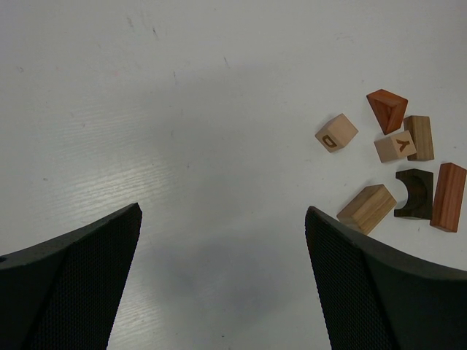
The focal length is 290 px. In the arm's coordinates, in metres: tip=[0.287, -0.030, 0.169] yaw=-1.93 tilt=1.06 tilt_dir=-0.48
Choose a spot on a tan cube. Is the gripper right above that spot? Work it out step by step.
Tan cube: pixel (338, 133)
Spot straight below the gripper: (195, 217)
Offset right in the picture ≈ 0.157 m
Offset up in the picture ≈ 0.099 m
Picture right, in the arm's axes = (cos(yaw), sin(yaw)) = (cos(-1.93), sin(-1.93)) = (-0.352, -0.936)
Picture up, in the arm's axes = (-sin(yaw), cos(yaw)) = (0.936, -0.352)
Move = offset right × picture right + offset up × picture up = 0.157 × (-0.352, -0.936) + 0.099 × (0.936, -0.352) = (0.037, -0.182) m
New position = tip + move = (0.287, -0.030) + (0.037, -0.182) = (0.324, -0.212) m
Distance to move = √(0.037² + (-0.182)²) = 0.186 m
Lined up (within 0.02 m)? 0.186 ≥ 0.02, so no
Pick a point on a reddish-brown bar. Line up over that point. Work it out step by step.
Reddish-brown bar: pixel (451, 178)
Spot straight below the gripper: (195, 217)
Offset right in the picture ≈ 0.338 m
Offset up in the picture ≈ 0.059 m
Picture right, in the arm's axes = (cos(yaw), sin(yaw)) = (cos(-1.93), sin(-1.93)) = (-0.352, -0.936)
Picture up, in the arm's axes = (-sin(yaw), cos(yaw)) = (0.936, -0.352)
Move = offset right × picture right + offset up × picture up = 0.338 × (-0.352, -0.936) + 0.059 × (0.936, -0.352) = (-0.064, -0.337) m
New position = tip + move = (0.287, -0.030) + (-0.064, -0.337) = (0.223, -0.367) m
Distance to move = √((-0.064)² + (-0.337)²) = 0.343 m
Lined up before moving (within 0.02 m)? 0.343 ≥ 0.02, so no
